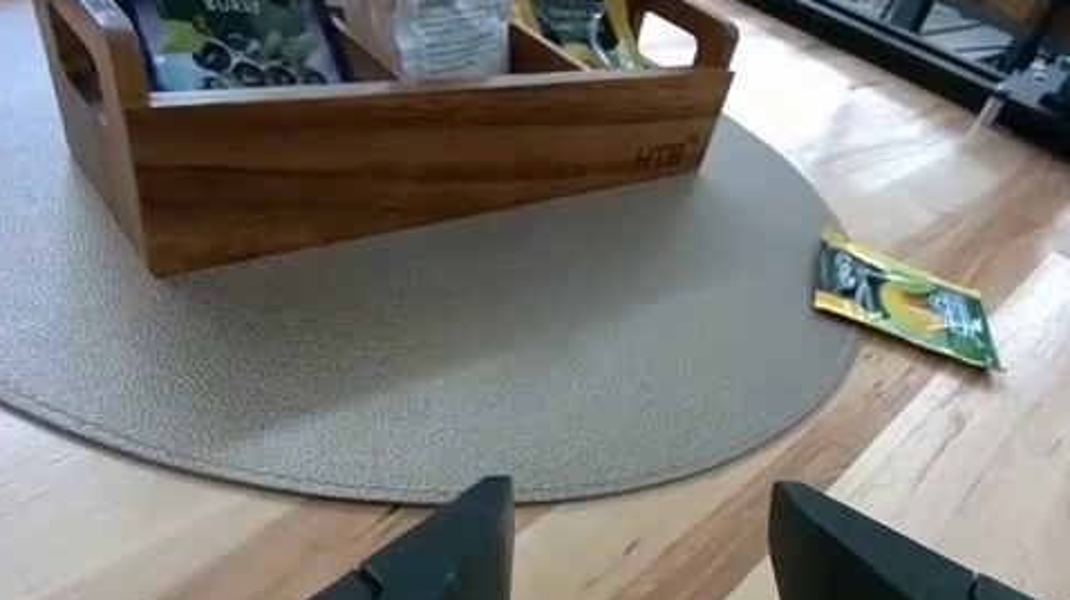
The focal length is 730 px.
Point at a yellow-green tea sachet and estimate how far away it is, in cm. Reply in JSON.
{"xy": [878, 292], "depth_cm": 29.2}
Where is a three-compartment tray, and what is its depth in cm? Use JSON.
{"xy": [240, 173], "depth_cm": 20.2}
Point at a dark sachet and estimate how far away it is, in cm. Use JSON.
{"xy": [231, 34], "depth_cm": 22.1}
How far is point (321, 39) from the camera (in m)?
0.237
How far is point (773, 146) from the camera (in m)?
0.399
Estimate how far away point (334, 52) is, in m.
0.239
